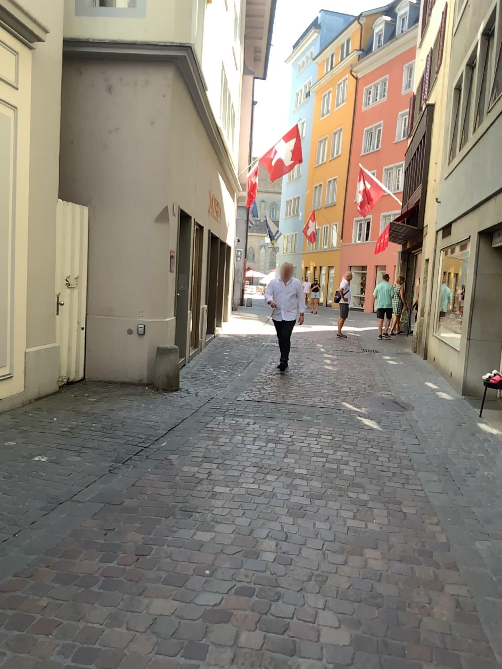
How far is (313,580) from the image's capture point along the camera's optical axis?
2.63m

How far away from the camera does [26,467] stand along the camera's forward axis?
12.8 ft

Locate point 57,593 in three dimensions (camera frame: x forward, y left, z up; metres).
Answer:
(2.41, 0.84, -1.13)

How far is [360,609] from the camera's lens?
243cm

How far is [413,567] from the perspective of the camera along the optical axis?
284 centimetres

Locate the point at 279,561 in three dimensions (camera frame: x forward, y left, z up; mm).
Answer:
(2775, -138, -1144)

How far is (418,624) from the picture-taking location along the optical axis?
2350 millimetres

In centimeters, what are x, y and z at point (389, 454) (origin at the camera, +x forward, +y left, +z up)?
(473, -117, -104)

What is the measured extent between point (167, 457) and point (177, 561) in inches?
63.3

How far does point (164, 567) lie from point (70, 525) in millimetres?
722

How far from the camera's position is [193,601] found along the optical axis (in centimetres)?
239

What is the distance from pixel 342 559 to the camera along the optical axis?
2.86m

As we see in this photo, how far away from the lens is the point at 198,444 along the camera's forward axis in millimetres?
4664

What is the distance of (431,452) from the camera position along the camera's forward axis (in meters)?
4.89
